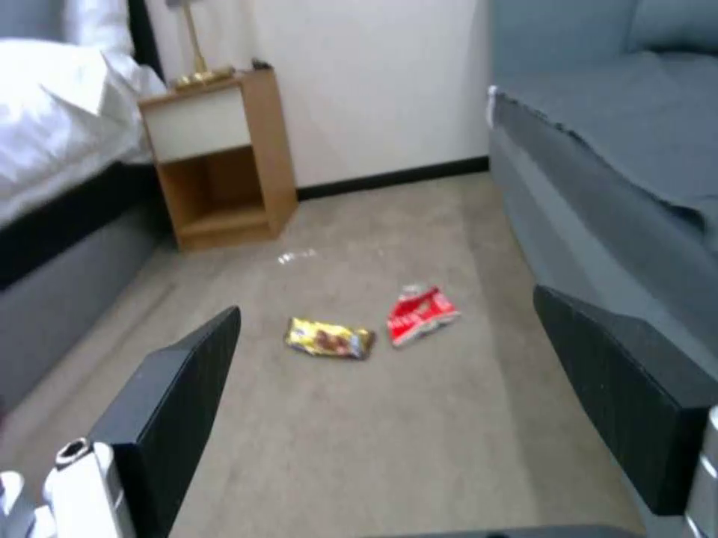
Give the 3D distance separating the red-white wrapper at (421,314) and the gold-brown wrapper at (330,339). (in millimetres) It comes to 204 millimetres.
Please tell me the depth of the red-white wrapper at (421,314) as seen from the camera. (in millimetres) Around 807 millimetres.
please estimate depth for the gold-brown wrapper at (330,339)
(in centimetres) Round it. The camera is 82 centimetres from the gold-brown wrapper at (330,339).
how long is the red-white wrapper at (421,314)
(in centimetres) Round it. Around 15 centimetres long.
